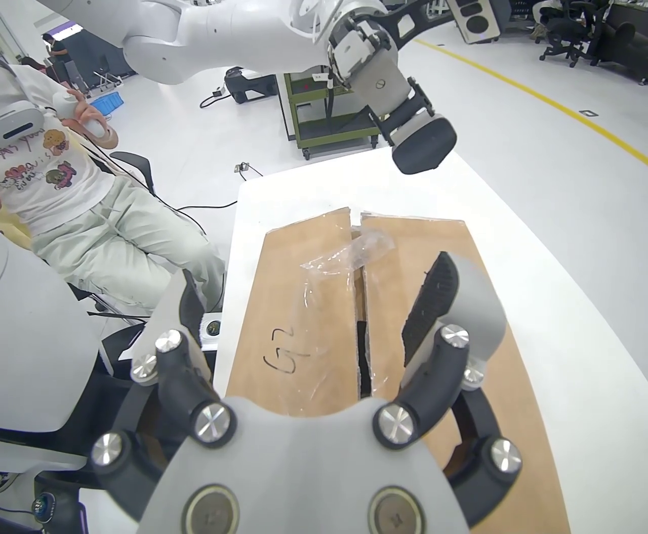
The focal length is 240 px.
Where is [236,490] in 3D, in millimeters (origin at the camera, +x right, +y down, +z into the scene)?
(-16, 48, 49)

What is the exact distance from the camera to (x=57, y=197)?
0.655 meters

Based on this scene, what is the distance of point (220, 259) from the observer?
2.941 ft

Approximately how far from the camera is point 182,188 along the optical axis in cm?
194.2

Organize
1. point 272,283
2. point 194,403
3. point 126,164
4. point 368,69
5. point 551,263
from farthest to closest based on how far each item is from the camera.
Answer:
point 126,164 > point 551,263 > point 272,283 > point 368,69 > point 194,403

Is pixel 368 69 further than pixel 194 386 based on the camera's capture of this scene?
Yes

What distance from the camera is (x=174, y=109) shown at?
325.3cm

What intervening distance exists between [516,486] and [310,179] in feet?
2.148

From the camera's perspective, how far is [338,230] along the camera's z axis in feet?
0.868

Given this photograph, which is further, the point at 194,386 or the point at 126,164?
the point at 126,164

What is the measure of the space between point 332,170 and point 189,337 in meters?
0.645

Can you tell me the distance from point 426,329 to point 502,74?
139.29 inches

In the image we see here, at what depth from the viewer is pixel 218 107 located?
2.965m

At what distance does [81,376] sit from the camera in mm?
318

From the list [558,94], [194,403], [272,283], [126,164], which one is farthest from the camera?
[558,94]

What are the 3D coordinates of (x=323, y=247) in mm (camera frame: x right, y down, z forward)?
(11, -16, 263)

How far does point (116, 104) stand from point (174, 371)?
17.536 feet

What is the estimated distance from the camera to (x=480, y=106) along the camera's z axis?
6.297 feet

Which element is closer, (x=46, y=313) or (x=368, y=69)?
(x=368, y=69)

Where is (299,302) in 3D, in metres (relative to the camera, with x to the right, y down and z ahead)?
(-0.013, 0.039, 0.235)

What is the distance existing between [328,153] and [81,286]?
5.536 feet

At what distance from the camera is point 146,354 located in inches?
3.10

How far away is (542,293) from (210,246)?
2.944 ft
